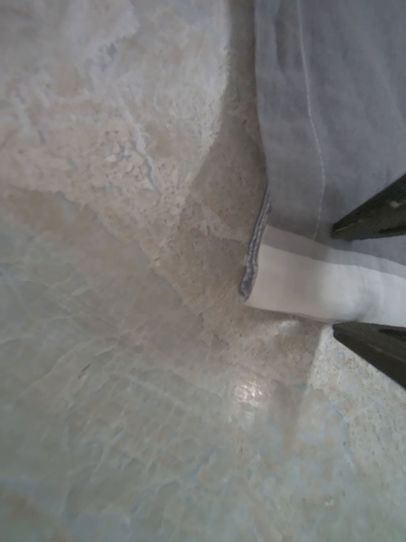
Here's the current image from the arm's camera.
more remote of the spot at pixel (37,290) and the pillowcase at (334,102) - the pillowcase at (334,102)
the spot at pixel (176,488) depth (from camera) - 7.1 cm
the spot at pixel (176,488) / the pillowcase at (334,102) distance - 16.2 cm
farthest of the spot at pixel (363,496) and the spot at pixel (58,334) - the spot at pixel (363,496)
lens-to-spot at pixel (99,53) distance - 8.5 cm
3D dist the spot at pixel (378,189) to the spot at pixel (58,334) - 13.5 cm
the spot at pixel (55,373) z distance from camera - 6.5 cm
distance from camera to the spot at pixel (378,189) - 10.6 cm
